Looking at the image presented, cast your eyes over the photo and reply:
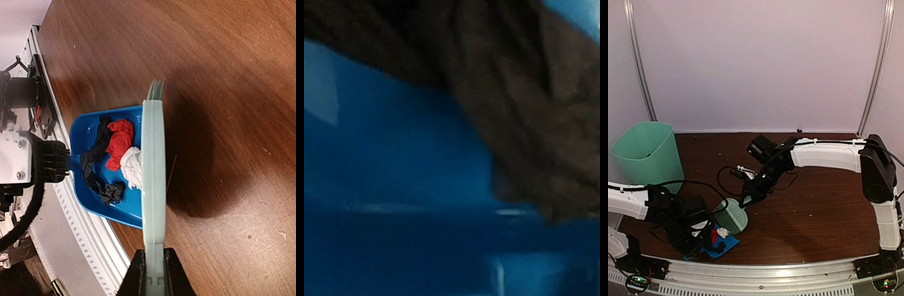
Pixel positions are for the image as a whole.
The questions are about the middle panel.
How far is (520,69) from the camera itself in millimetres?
62

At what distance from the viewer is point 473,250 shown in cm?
8.1

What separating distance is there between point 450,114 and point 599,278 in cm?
3.6

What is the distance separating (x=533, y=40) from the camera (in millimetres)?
62

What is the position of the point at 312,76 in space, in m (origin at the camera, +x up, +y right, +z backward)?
(0.012, -0.024, -0.084)

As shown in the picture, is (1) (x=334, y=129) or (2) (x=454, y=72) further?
(1) (x=334, y=129)

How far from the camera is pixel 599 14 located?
0.260ft

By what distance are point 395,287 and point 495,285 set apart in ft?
0.047

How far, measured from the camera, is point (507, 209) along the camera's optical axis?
8.9cm

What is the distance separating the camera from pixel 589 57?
61 millimetres

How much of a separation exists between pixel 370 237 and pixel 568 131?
0.128 feet

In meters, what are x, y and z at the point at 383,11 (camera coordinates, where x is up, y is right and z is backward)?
(0.017, -0.009, -0.065)

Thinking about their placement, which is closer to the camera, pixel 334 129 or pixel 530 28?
pixel 530 28

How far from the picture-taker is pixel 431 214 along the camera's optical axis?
90 millimetres

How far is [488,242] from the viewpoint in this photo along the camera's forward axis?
0.082 m

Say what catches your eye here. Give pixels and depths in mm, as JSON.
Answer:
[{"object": "blue dustpan", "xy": [316, 181], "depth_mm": 89}]
